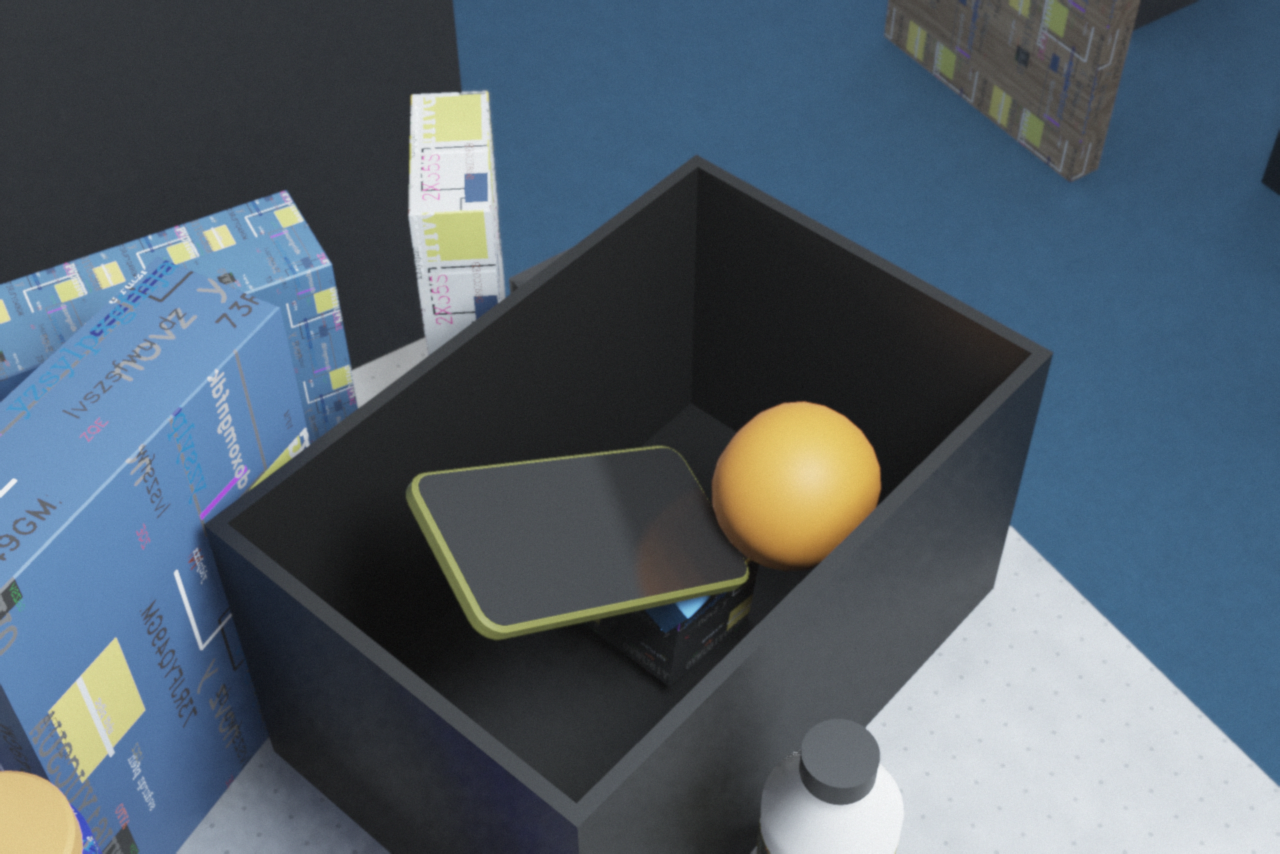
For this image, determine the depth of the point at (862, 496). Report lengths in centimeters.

74.3

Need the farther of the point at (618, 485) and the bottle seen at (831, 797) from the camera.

point at (618, 485)

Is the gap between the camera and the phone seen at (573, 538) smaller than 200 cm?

Yes

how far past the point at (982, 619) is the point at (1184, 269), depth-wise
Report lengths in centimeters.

152.6

